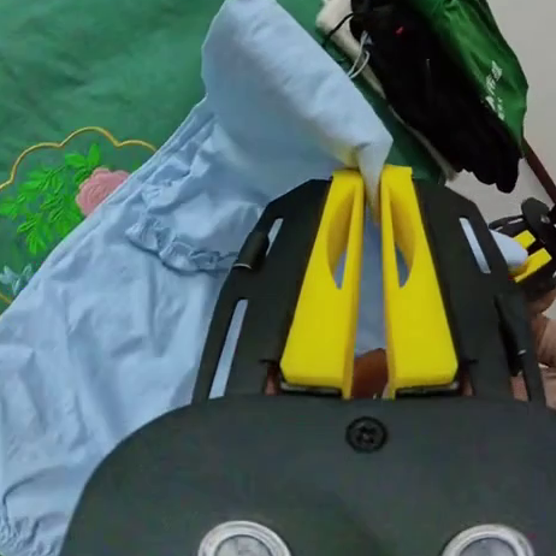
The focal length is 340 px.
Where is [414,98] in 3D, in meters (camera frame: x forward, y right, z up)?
(0.562, 0.261, 0.349)

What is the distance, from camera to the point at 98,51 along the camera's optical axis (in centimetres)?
36.3

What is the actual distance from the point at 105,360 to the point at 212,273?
0.15 meters

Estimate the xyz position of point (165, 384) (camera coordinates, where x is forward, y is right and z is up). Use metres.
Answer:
(0.348, -0.117, -0.111)

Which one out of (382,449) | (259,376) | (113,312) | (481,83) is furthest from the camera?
(481,83)

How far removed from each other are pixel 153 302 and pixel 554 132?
2.95m

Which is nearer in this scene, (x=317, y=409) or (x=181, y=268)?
(x=317, y=409)

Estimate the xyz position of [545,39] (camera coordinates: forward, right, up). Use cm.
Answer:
(136.3, 174.6, 152.9)

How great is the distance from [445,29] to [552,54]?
2113 millimetres

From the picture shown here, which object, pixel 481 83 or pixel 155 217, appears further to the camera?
pixel 481 83

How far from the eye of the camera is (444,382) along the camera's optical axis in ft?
0.21

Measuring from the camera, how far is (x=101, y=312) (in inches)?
13.28

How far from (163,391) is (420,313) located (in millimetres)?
328

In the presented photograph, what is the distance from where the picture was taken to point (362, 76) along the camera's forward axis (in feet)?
1.97

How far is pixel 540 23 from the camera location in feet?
4.26

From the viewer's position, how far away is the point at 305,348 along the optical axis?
0.08 metres

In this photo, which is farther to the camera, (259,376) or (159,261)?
(159,261)

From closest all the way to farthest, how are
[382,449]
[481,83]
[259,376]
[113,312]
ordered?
[382,449] → [259,376] → [113,312] → [481,83]

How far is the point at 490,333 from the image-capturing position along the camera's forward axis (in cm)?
6.6

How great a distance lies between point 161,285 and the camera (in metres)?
0.37

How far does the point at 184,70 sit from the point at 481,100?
54.4 centimetres

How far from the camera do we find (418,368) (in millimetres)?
67

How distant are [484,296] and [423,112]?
64.0 centimetres
